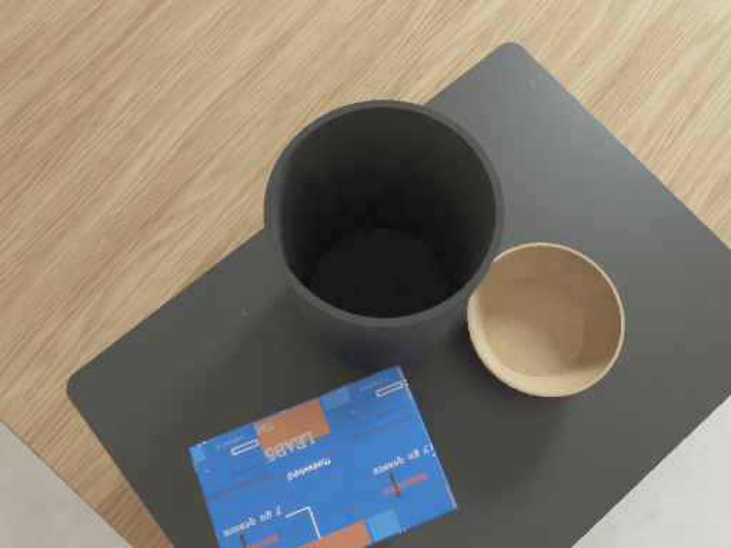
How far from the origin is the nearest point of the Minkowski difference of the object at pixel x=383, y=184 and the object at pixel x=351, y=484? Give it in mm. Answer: 13 mm.
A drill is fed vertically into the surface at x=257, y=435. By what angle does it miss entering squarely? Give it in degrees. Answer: 0 deg.
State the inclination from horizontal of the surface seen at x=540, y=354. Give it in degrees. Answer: 0 deg.
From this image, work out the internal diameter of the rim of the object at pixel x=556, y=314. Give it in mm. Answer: 90 mm.
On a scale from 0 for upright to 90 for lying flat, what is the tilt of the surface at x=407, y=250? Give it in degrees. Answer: 90 deg.
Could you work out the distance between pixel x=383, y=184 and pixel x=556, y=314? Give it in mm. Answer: 147 mm.
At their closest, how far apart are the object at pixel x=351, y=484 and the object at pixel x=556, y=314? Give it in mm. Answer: 55 mm.
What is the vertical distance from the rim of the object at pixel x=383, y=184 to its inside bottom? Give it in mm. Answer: 165 mm.
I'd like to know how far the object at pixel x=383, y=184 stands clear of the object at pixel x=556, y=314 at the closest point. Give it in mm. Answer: 5 mm.
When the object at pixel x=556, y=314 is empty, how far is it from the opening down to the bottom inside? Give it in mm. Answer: 29 mm.
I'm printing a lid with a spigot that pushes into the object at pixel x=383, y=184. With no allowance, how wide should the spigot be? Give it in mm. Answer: 94 mm.
